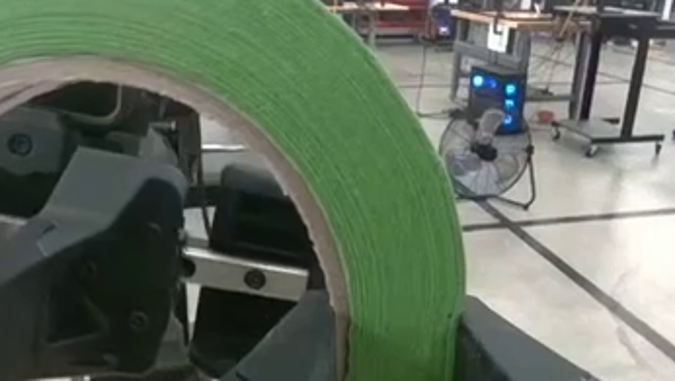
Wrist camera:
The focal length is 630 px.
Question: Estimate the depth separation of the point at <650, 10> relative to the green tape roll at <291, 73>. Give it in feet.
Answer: About 14.8 ft further away.

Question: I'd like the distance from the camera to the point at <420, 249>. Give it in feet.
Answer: Roughly 0.3 ft from the viewpoint.

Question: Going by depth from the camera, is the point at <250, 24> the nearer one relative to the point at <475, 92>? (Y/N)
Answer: Y

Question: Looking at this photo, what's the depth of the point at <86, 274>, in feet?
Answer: It's 0.5 ft away.

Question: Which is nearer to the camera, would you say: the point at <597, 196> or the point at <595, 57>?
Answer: Should be the point at <597, 196>.

